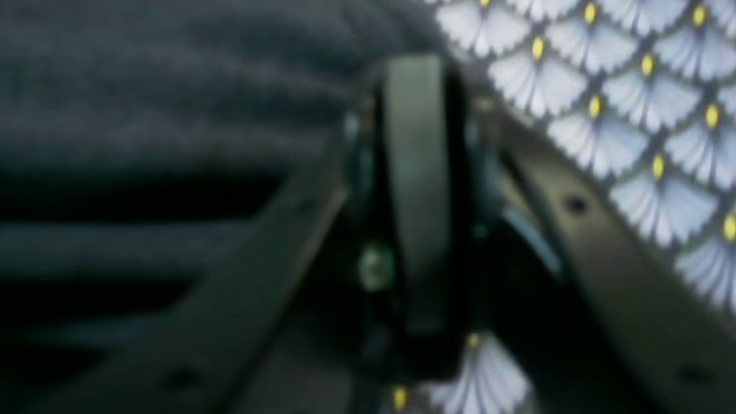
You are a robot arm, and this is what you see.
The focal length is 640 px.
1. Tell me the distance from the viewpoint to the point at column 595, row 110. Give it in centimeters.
20.6 centimeters
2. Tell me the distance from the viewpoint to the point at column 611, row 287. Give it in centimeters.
6.7 centimeters
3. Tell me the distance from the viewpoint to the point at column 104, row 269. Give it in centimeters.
16.8 centimeters
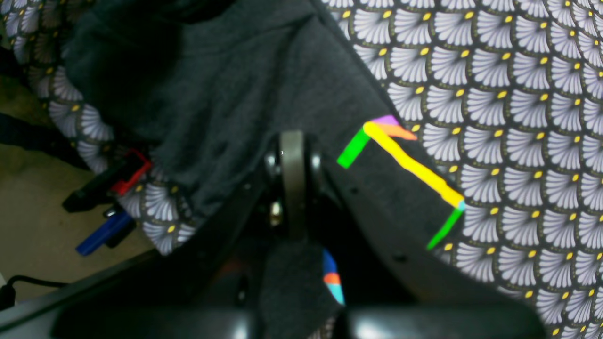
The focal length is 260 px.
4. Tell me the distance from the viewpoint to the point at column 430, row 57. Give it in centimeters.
17.7 centimeters
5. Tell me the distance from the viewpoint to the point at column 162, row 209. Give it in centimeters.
18.2 centimeters
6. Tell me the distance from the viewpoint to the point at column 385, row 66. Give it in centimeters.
17.9 centimeters
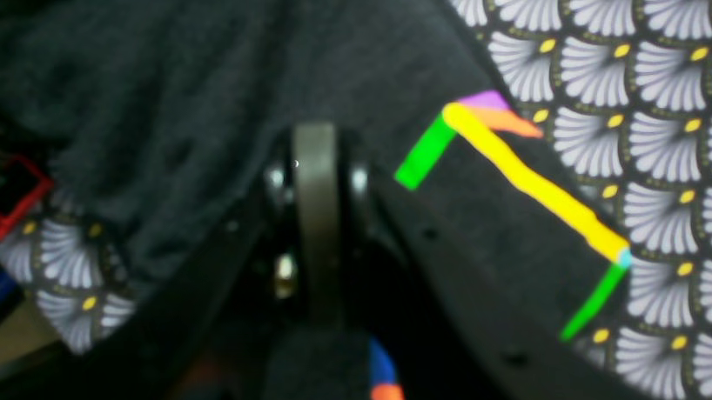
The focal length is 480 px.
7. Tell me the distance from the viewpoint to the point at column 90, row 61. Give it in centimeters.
14.2 centimeters
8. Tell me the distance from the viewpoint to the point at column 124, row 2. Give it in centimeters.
14.2 centimeters
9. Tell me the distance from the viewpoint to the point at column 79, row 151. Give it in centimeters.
14.7 centimeters
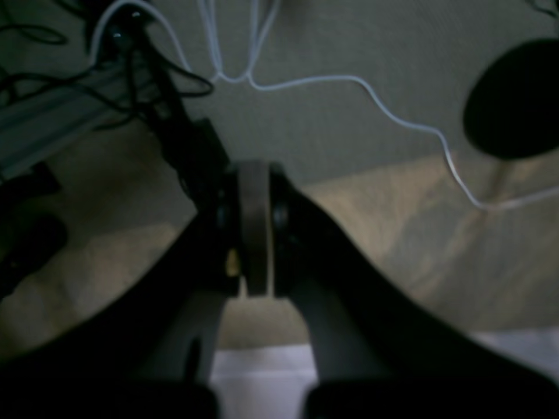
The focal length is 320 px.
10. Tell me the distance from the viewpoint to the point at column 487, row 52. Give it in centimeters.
56.7 centimeters
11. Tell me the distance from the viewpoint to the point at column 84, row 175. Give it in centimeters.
74.7 centimeters
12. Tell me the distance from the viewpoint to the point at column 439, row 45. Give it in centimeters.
56.6 centimeters
